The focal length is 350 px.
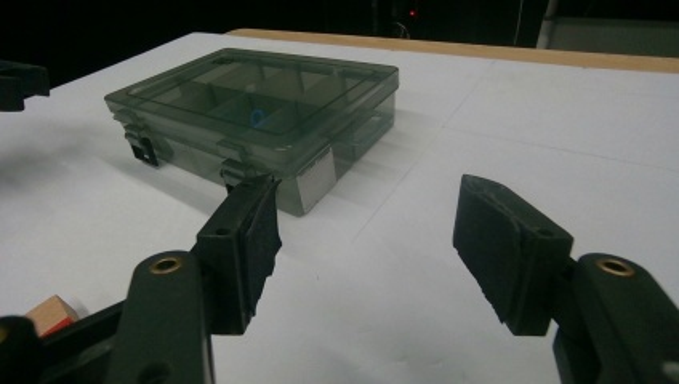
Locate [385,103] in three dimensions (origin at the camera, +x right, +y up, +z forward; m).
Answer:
(0.034, 0.065, 0.255)

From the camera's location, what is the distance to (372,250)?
187mm

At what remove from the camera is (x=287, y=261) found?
18.8 centimetres

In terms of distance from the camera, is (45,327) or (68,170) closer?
(45,327)

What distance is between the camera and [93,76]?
479mm

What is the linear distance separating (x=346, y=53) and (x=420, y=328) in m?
0.367

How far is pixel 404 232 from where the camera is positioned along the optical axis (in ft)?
0.638

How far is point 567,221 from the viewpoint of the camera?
0.188m

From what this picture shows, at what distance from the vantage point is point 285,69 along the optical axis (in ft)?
0.980

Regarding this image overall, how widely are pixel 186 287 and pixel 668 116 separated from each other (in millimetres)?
338

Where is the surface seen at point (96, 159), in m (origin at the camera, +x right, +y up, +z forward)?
(-0.209, 0.028, 0.299)

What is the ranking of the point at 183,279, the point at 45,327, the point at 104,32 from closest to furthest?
the point at 183,279 → the point at 45,327 → the point at 104,32

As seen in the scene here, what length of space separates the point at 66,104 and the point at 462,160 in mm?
449

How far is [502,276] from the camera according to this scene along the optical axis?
3.20 inches

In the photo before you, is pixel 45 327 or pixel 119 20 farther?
pixel 119 20

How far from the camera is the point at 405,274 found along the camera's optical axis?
17.3cm

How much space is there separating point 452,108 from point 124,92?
270mm

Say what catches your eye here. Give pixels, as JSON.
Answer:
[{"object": "box", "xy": [257, 120]}]
